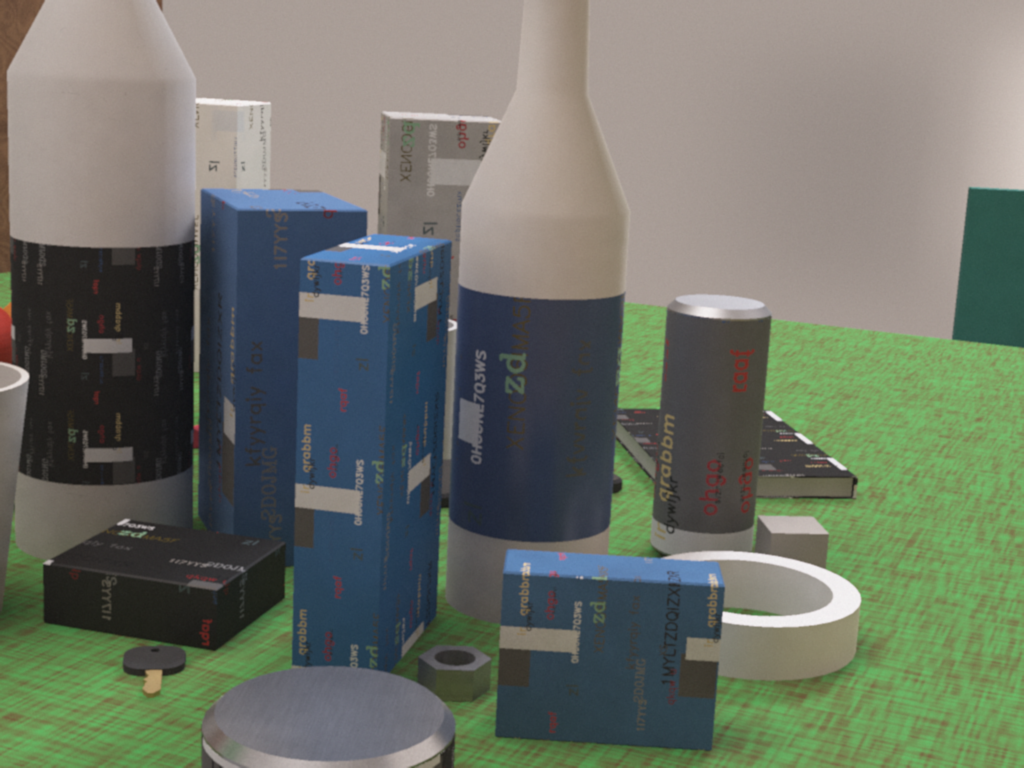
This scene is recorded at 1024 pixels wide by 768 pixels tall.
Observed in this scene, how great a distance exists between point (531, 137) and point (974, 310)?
142.4 centimetres

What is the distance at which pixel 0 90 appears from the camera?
1.590 metres

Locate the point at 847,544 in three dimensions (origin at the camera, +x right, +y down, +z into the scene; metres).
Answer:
(0.182, 0.087, 0.861)

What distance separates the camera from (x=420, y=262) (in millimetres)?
641

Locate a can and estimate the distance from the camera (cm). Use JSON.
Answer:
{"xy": [710, 424], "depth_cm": 79.1}

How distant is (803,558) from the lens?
781 millimetres

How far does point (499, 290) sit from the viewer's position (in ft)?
2.260

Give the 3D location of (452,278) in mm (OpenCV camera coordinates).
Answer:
(-38, -68, 1024)

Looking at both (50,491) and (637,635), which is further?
(50,491)

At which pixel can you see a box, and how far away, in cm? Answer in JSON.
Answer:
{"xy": [369, 449], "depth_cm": 61.8}

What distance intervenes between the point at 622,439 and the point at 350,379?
463 millimetres

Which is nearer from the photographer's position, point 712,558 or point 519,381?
point 519,381

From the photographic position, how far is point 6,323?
110.1 cm

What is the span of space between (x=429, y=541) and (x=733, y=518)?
0.183m

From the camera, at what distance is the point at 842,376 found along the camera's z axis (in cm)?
131.5

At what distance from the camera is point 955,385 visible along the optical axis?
1301 millimetres

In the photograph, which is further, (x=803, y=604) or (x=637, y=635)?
(x=803, y=604)

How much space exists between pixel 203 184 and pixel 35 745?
26.09 inches

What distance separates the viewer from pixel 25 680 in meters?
0.631
